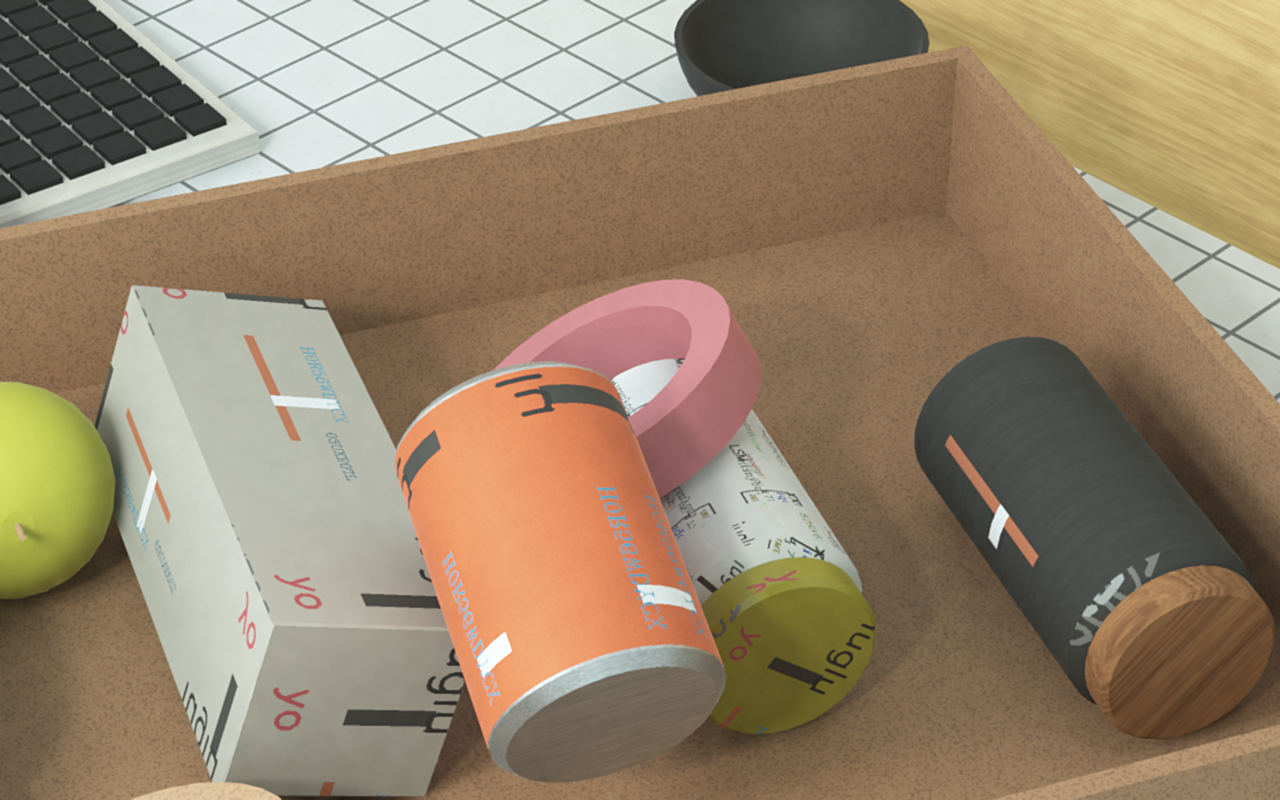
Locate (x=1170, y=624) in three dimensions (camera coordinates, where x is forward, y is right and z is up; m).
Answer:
(1.010, 0.168, -0.071)

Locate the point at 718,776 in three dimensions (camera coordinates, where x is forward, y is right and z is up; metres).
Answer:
(1.034, 0.025, -0.122)

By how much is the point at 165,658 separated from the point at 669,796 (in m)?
0.183

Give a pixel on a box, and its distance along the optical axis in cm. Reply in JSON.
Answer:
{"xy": [276, 546], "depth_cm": 99.6}

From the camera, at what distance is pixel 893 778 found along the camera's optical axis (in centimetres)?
103.3

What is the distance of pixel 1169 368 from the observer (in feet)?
3.717

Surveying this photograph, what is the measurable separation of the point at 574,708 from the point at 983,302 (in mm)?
379

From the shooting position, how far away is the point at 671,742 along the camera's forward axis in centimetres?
96.7

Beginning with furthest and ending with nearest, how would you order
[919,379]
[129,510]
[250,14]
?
[250,14]
[919,379]
[129,510]

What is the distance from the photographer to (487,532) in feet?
3.092

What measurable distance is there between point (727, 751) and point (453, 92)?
0.431 meters

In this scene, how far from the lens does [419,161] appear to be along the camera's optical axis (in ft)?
3.924

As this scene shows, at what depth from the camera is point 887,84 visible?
4.108 ft

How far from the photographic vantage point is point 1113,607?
40.14 inches

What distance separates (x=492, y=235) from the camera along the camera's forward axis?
122.7 centimetres

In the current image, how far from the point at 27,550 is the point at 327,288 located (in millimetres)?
195

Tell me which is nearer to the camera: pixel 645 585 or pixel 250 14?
pixel 645 585

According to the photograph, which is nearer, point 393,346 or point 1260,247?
point 393,346
